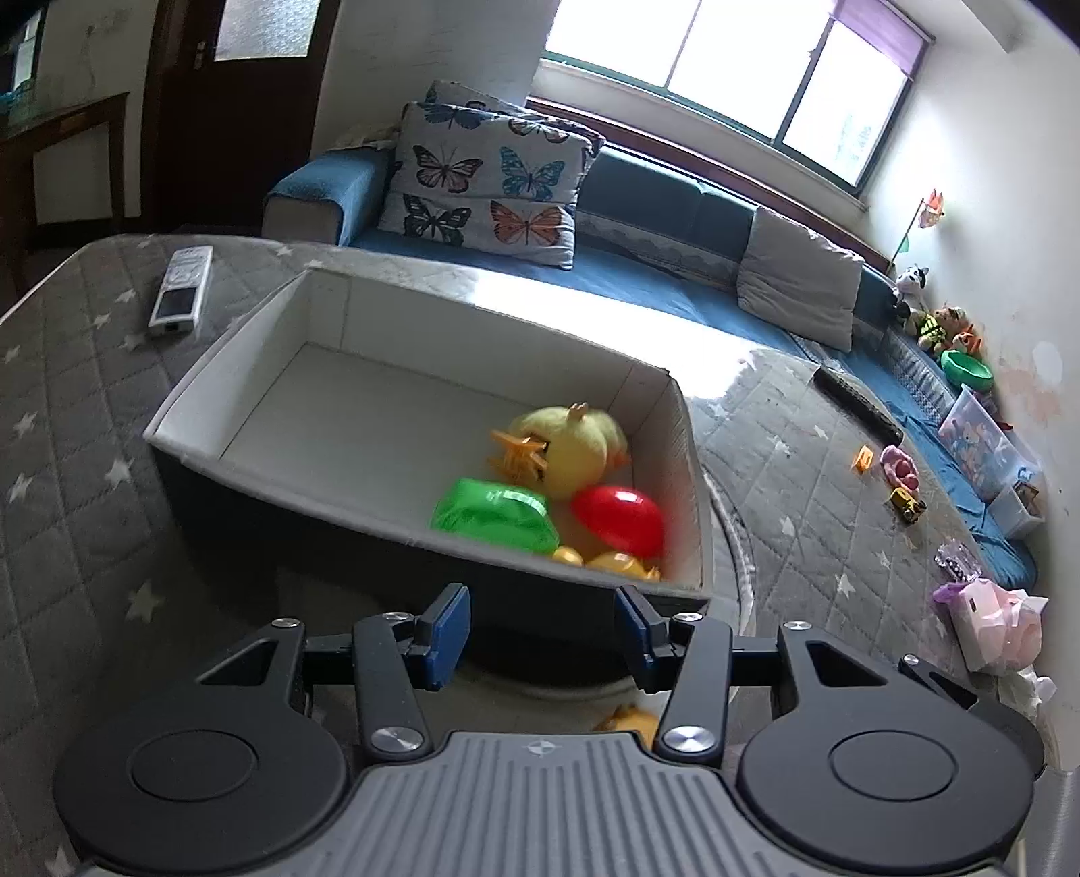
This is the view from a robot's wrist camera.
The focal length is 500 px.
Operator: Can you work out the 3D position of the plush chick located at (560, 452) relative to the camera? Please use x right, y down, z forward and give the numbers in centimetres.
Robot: (1.0, -1.2, 29.4)
